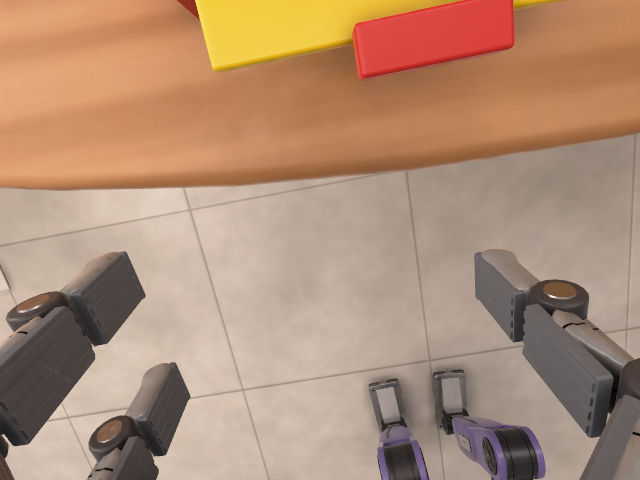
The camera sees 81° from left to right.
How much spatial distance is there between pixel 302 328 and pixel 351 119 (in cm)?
96.6

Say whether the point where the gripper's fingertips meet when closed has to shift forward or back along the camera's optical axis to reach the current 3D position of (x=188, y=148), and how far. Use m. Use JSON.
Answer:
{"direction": "forward", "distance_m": 0.106}

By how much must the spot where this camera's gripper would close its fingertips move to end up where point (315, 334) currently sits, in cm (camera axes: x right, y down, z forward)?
(-1.2, 26.4, 100.3)

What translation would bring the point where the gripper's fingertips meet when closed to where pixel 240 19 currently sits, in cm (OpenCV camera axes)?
(-3.0, -11.5, 0.0)

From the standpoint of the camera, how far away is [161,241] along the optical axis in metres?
1.07

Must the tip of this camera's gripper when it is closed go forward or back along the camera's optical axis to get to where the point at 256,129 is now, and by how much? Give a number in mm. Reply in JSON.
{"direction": "forward", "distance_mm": 102}

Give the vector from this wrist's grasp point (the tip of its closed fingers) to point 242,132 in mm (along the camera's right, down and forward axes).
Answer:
(-50, -98, 103)

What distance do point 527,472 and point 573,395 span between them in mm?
817

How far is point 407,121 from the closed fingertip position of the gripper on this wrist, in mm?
157

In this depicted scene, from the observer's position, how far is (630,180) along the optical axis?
1015 millimetres

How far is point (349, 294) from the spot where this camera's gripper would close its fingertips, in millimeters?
978

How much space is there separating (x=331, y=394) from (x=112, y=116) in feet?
3.74

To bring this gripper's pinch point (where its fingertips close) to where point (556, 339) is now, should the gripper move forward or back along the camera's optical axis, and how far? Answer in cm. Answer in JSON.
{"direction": "back", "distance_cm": 5.4}

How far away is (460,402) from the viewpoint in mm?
1167

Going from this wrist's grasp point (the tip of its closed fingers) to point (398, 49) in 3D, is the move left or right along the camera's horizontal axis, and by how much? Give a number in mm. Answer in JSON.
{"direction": "right", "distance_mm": 32}

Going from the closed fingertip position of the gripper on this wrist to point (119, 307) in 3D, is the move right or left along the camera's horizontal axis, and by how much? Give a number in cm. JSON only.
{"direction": "left", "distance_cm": 6.8}

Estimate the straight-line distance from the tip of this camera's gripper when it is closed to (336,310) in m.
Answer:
1.00

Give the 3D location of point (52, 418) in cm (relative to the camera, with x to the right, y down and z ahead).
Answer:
(-88.9, 59.3, 125.2)

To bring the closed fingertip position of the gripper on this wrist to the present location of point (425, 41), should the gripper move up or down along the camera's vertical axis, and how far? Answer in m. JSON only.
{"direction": "up", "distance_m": 0.101}

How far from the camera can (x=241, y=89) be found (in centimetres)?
24.7
